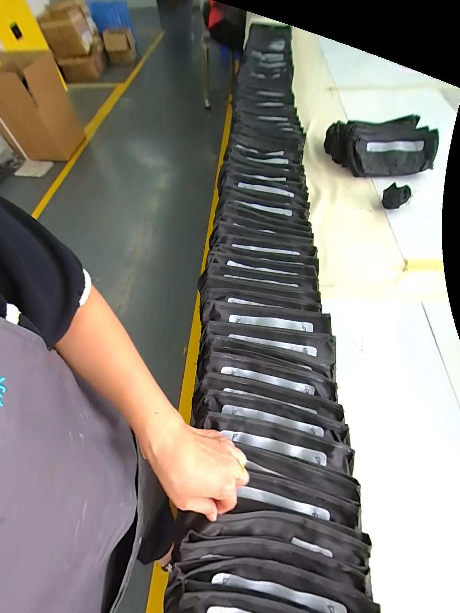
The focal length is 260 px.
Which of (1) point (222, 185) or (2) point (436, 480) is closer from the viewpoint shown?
(2) point (436, 480)

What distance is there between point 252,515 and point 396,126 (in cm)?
109.4

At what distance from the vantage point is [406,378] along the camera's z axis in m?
0.479

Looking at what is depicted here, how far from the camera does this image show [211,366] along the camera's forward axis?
17.87 inches

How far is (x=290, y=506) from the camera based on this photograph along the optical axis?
35.7 cm

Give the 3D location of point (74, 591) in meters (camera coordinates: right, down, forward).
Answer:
(-0.125, 0.230, 0.213)

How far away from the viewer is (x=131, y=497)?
1.032 ft

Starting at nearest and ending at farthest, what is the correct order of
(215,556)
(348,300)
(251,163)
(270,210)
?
(215,556) < (348,300) < (270,210) < (251,163)

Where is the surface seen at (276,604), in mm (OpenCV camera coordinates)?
(54, 346, 307)

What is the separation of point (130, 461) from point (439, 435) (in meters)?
0.485

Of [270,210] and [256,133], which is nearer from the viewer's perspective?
[270,210]

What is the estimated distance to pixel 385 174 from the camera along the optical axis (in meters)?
0.832

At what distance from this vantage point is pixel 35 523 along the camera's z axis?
15.6 cm

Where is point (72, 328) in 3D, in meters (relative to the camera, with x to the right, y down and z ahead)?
(-0.171, 0.024, 0.288)

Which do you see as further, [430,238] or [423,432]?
[430,238]

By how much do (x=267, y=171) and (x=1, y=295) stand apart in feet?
2.513

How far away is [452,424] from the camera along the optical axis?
0.441m

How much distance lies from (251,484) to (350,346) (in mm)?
305

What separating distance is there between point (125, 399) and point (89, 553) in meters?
0.125

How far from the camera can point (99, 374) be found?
0.287 metres

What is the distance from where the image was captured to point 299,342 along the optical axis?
0.486 meters

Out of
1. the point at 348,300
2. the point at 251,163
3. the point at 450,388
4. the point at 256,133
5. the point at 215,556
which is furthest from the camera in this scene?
the point at 256,133

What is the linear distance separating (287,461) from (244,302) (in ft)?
0.936
